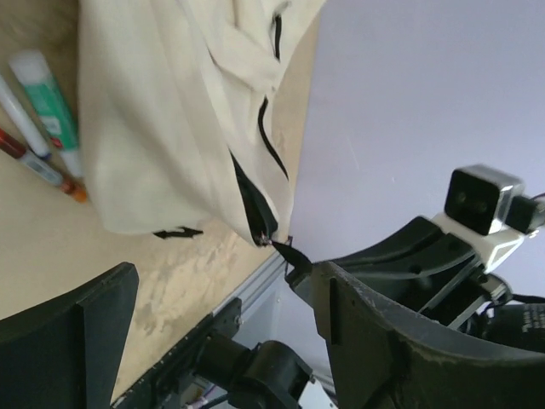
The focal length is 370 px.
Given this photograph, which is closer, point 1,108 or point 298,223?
point 1,108

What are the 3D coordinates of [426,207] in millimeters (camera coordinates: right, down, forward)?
(256, 5, 629)

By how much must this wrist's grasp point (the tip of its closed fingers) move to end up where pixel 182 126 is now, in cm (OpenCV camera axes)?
(-2.8, -6.6, 3.8)

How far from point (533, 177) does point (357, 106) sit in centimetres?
27.7

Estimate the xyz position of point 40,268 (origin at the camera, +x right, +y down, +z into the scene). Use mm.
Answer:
(-171, 47, 256)

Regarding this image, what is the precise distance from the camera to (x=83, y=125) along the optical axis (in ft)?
0.62

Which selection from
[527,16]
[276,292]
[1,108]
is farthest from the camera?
[276,292]

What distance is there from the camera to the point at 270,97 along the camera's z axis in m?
0.49

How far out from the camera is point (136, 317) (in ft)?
1.23

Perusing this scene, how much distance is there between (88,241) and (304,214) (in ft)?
1.59

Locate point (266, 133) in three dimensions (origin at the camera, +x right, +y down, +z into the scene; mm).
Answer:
(-9, -102, 530)

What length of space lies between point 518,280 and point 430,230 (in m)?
0.46

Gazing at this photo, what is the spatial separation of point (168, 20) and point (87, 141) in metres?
0.08

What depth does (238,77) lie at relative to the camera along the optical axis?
0.35 m

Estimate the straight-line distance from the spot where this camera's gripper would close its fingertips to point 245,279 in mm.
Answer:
478

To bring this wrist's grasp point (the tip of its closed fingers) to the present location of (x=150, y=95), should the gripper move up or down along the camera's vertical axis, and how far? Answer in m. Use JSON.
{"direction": "up", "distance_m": 0.079}

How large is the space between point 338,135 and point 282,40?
0.859 ft

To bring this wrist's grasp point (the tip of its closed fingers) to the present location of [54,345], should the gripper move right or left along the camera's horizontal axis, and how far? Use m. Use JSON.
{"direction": "left", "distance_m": 0.032}

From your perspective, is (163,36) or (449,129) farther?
(449,129)

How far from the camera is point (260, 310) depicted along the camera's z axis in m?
0.71

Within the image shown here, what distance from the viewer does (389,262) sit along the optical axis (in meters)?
0.24

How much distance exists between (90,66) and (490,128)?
0.56m

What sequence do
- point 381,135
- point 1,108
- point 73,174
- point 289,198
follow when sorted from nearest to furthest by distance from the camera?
point 1,108 → point 73,174 → point 381,135 → point 289,198

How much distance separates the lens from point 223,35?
307 mm

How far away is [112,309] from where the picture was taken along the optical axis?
11.5cm

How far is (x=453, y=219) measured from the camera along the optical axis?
0.29 meters

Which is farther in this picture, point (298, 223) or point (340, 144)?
point (298, 223)
